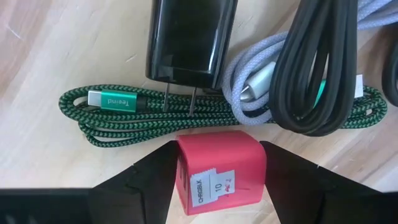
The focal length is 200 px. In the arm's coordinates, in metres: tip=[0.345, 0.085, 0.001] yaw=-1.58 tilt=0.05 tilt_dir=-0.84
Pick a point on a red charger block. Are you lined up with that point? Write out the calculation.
Red charger block: at (217, 168)
Spot straight below the gripper: (219, 148)
Gap right in the picture ≈ -0.003 m
Gap up in the picture ≈ 0.000 m
Picture right, in the arm's axes = (cos(yaw), sin(yaw)) = (cos(-1.58), sin(-1.58)) = (-0.009, -1.000)
Picture up, in the arm's axes = (-sin(yaw), cos(yaw)) = (1.000, -0.009)
Move = gap right × picture right + gap up × picture up = -0.003 × (-0.009, -1.000) + 0.000 × (1.000, -0.009) = (0.000, 0.003) m
Target = tip + move = (0.345, 0.085) + (0.000, 0.003) = (0.345, 0.088) m
Length of the move = √(0.000² + 0.003²) = 0.003 m
Lined up (within 0.02 m)? 0.003 < 0.02, so yes
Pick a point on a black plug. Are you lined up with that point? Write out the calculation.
Black plug: at (189, 37)
Spot straight below the gripper: (219, 148)
Gap right in the picture ≈ -0.016 m
Gap up in the picture ≈ 0.056 m
Picture right, in the arm's axes = (cos(yaw), sin(yaw)) = (cos(-1.58), sin(-1.58)) = (-0.009, -1.000)
Picture up, in the arm's axes = (-sin(yaw), cos(yaw)) = (1.000, -0.009)
Move = gap right × picture right + gap up × picture up = -0.016 × (-0.009, -1.000) + 0.056 × (1.000, -0.009) = (0.056, 0.015) m
Target = tip + move = (0.345, 0.085) + (0.056, 0.015) = (0.401, 0.100) m
Length of the move = √(0.056² + 0.015²) = 0.058 m
Lined up (within 0.02 m)? 0.058 ≥ 0.02, so no
